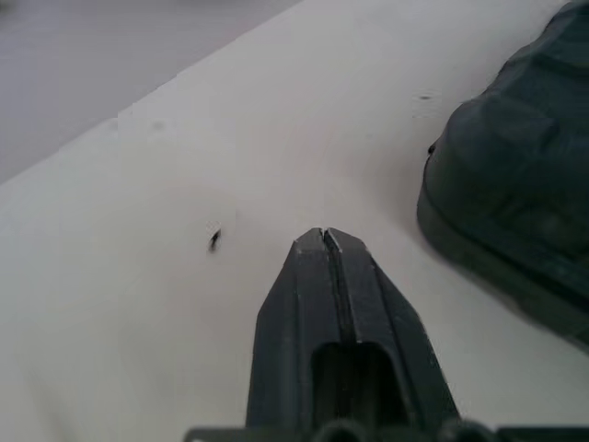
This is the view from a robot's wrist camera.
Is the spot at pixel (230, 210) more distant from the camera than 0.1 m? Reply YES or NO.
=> YES
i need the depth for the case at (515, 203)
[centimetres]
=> 12.5 cm
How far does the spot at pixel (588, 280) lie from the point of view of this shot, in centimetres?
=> 11.6 cm
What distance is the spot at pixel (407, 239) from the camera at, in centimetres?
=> 15.3 cm
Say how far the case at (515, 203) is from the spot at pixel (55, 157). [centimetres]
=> 23.3 cm
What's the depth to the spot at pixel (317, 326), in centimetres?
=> 6.0 cm
